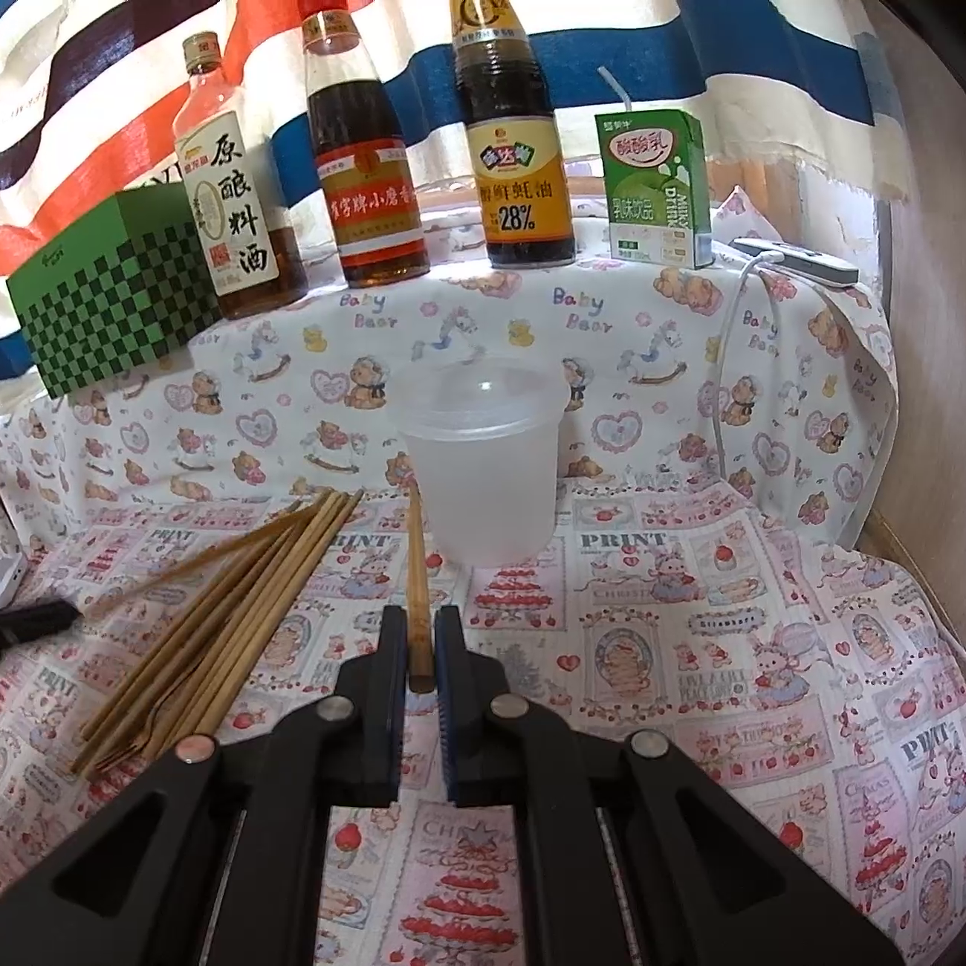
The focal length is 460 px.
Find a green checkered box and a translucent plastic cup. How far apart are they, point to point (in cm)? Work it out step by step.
Green checkered box: pixel (118, 296), depth: about 25.0 cm
Translucent plastic cup: pixel (486, 475), depth: about 21.7 cm
Gap across the image: about 28.2 cm
Depth gap = 25.0 - 21.7 = 3.3 cm
Total distance = sqrt(gap across the image^2 + depth gap^2) = sqrt(28.2^2 + 3.3^2) = 28.4 cm
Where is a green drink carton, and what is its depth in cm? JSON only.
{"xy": [657, 186], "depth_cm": 20.1}
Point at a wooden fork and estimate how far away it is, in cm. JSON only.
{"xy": [124, 747], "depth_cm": 18.0}
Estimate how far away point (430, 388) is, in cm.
26.4
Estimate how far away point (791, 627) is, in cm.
16.3
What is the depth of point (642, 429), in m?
0.282
